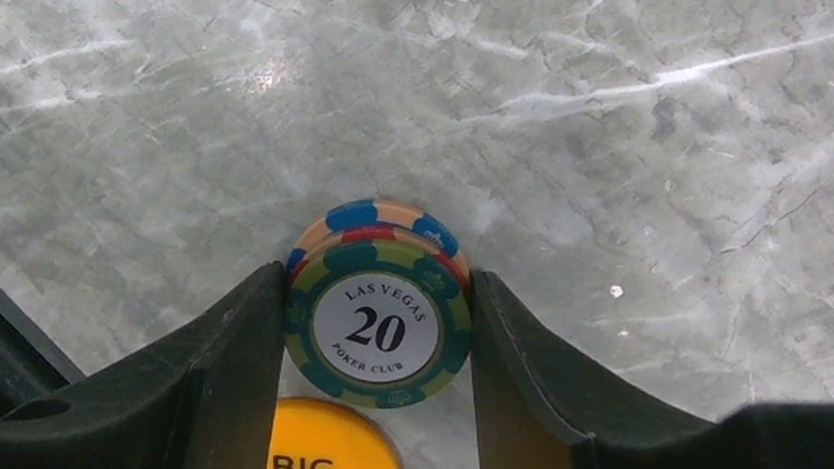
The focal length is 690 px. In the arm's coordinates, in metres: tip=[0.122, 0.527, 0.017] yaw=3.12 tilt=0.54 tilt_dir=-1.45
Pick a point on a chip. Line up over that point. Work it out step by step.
Chip: at (397, 364)
Spot straight below the gripper: (379, 272)
Error right in the picture: about 0.010 m
Error up in the picture: about 0.016 m, after correcting for the viewing angle (in raw pixels, the point is below the landing spot)
Picture right, in the arm's axes = (cos(yaw), sin(yaw)) = (cos(3.12), sin(3.12)) = (-1.000, 0.022)
Picture up, in the arm's axes = (-sin(yaw), cos(yaw)) = (-0.022, -1.000)
Move = error right * picture right + error up * picture up = 0.010 * (-1.000, 0.022) + 0.016 * (-0.022, -1.000) = (-0.010, -0.016) m
Target = tip + move = (0.122, 0.527) + (-0.010, -0.016) = (0.112, 0.511) m
Length of the move = sqrt((-0.010)^2 + (-0.016)^2) = 0.019 m
Lined up before the move (within 0.02 m)? 0.019 < 0.02, so yes
